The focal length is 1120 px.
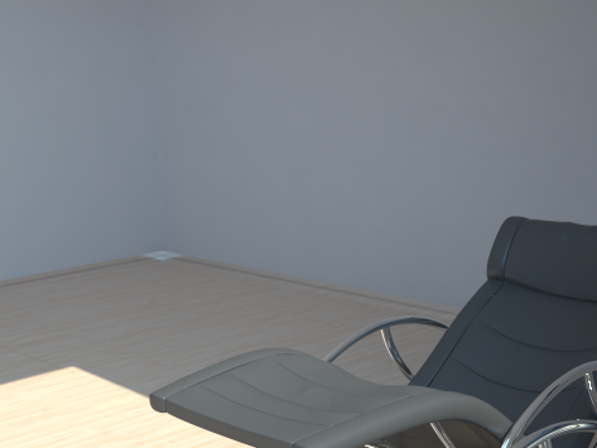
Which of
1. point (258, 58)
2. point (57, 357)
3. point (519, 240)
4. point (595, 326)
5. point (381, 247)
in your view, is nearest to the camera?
point (595, 326)

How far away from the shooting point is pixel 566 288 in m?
4.23

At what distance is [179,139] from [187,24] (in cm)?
86

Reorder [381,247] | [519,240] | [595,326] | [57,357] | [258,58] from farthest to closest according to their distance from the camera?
[258,58] → [381,247] → [57,357] → [519,240] → [595,326]

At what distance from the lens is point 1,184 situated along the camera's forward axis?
750 centimetres

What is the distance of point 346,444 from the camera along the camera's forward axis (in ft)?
9.22

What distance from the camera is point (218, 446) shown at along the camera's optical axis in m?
4.66

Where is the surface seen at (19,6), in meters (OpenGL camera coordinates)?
(-1.90, 1.48, -7.44)

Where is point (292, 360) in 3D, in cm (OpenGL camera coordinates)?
(-2, -41, -342)

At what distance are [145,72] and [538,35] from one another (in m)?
3.22

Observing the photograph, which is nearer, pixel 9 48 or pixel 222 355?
pixel 222 355

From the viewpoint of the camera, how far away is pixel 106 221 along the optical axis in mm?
8214

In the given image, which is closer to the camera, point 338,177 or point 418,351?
point 418,351

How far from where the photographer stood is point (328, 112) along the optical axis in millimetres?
7325

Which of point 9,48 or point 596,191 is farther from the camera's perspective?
point 9,48

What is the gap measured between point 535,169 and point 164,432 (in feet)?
8.92

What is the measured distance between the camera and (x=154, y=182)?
8.52m

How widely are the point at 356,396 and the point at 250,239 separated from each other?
4903mm

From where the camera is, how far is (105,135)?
8.12 metres

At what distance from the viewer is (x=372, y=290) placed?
23.9ft

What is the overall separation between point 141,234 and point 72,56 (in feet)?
4.90

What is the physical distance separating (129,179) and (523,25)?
3304mm

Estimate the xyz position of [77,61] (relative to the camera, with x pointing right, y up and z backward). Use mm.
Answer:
(-1575, 1164, -7854)
